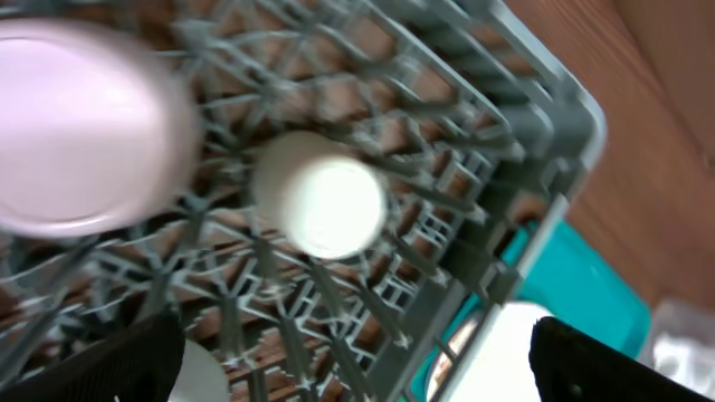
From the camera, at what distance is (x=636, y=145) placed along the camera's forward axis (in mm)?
434

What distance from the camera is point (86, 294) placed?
252 millimetres

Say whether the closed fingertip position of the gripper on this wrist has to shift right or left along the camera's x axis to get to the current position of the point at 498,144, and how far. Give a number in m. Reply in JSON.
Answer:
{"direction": "right", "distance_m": 0.104}

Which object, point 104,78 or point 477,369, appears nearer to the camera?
point 104,78

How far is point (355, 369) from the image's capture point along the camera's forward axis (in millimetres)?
287

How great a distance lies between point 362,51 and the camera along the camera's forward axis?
0.289 metres

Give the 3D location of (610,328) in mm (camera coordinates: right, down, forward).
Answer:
(344, 173, 491)

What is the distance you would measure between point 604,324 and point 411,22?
18.34 inches

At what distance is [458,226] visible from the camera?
1.120ft

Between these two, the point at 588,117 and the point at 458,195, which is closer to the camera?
the point at 588,117

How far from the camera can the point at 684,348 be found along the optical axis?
514 mm

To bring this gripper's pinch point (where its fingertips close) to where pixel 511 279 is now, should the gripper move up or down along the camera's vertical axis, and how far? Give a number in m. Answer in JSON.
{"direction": "down", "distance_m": 0.025}

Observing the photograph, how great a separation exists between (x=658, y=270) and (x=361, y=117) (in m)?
0.495

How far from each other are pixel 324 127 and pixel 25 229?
193 millimetres

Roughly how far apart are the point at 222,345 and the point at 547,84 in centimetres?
28.8

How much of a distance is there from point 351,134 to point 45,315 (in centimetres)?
24.8

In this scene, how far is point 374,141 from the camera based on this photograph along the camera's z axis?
0.306 meters

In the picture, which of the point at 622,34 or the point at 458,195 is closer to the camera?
the point at 458,195

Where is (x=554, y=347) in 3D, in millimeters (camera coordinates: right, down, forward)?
(46, 34, 85)

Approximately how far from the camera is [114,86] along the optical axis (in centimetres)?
16.4

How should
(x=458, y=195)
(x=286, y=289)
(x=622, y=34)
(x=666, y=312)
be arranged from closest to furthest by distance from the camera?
(x=286, y=289)
(x=458, y=195)
(x=622, y=34)
(x=666, y=312)

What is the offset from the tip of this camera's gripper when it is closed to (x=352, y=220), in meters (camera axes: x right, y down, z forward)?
(-0.003, -0.024, 0.098)

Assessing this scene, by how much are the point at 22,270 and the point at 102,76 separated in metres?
0.159

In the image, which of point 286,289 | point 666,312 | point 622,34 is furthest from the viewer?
point 666,312

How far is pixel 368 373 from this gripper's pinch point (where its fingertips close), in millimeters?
279

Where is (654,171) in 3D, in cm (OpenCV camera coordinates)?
(37.5, -3.9, 45.6)

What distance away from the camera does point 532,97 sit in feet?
0.929
